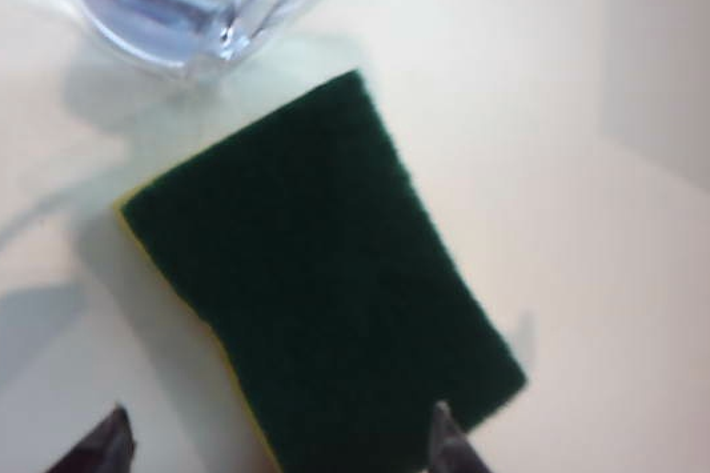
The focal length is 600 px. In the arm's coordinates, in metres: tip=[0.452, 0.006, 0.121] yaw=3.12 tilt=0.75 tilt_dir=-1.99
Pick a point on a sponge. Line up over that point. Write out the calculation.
Sponge: pixel (292, 233)
Where the gripper would land: (206, 371)
Error right in the picture ≈ 0.014 m
Error up in the picture ≈ 0.035 m
Picture right, in the arm's axes = (cos(yaw), sin(yaw)) = (cos(3.12), sin(3.12)) = (-1.000, 0.022)
Picture up, in the arm's axes = (-sin(yaw), cos(yaw)) = (-0.022, -1.000)
Move = error right * picture right + error up * picture up = 0.014 * (-1.000, 0.022) + 0.035 * (-0.022, -1.000) = (-0.015, -0.035) m
Goal = tip + move = (0.452, 0.006) + (-0.015, -0.035) = (0.437, -0.029) m
Length of the move = sqrt((-0.015)^2 + (-0.035)^2) = 0.038 m
Already lined up (within 0.02 m)? 0.038 >= 0.02, so no
